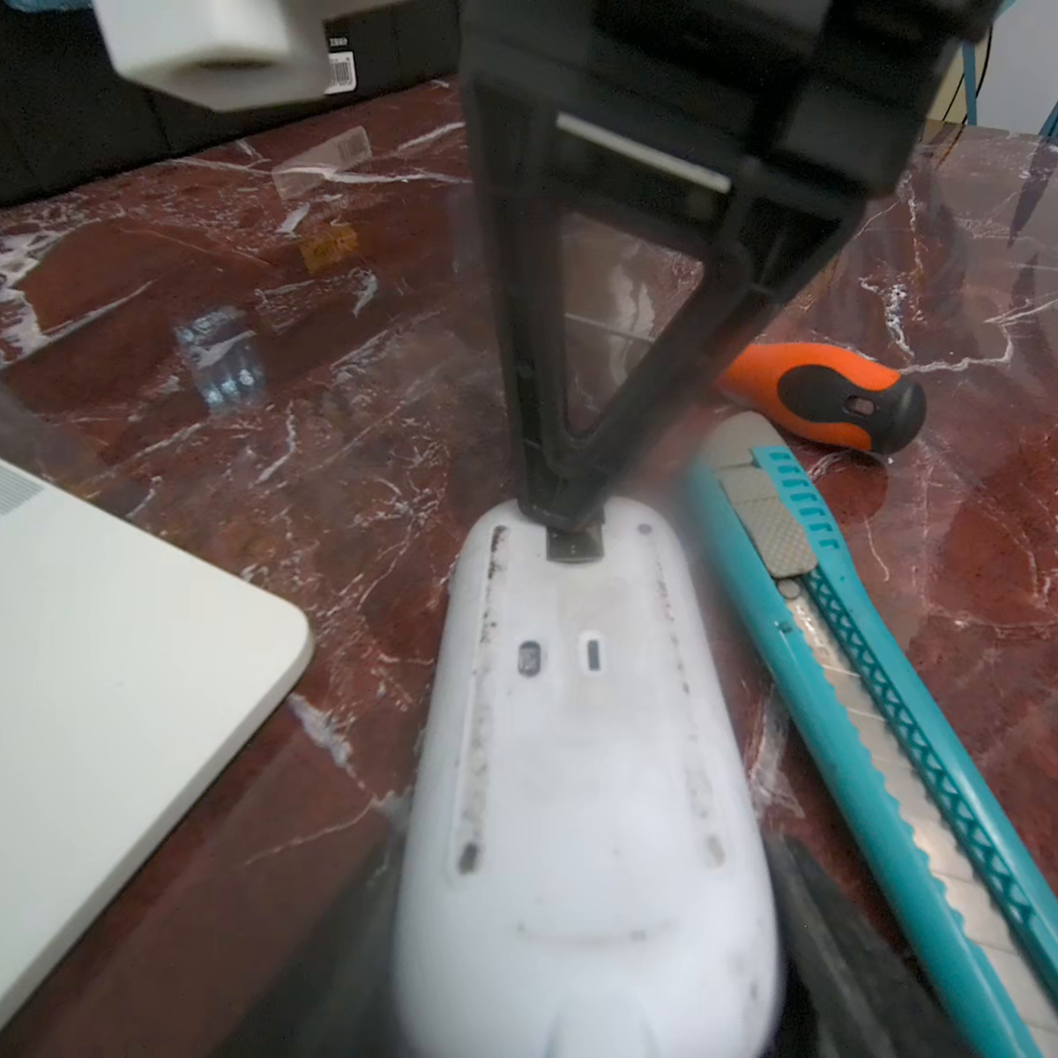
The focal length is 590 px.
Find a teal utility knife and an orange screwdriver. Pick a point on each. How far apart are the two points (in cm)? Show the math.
Teal utility knife: at (1028, 1001), depth ~ 9.2 cm
Orange screwdriver: at (823, 391), depth ~ 17.6 cm
Gap in the image plane ~ 10.7 cm
Depth gap = 17.6 - 9.2 = 8.4 cm
Straight-line distance = sqrt(gap in the image plane**2 + depth gap**2) = sqrt(10.7**2 + 8.4**2) = 13.6 cm
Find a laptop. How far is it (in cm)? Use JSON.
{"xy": [5, 677], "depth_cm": 12.0}
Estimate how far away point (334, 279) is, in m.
0.256
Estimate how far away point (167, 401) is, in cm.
19.6
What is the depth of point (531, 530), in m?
0.130
